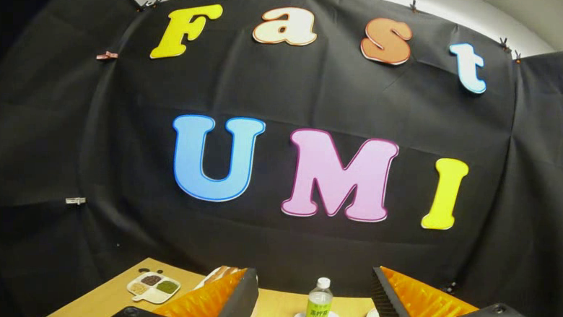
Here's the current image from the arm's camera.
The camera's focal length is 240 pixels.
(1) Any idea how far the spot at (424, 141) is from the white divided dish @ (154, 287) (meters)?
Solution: 1.072 metres
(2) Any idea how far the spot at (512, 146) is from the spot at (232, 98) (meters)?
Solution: 1.166 metres
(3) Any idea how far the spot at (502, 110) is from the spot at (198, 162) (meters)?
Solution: 1.261 metres
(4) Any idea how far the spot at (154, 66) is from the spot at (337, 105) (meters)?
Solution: 0.776 metres
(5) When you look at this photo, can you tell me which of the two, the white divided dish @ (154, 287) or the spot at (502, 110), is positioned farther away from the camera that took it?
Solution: The spot at (502, 110)
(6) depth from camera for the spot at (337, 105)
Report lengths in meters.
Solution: 0.735 metres
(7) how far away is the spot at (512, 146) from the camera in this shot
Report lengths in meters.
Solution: 0.660 metres
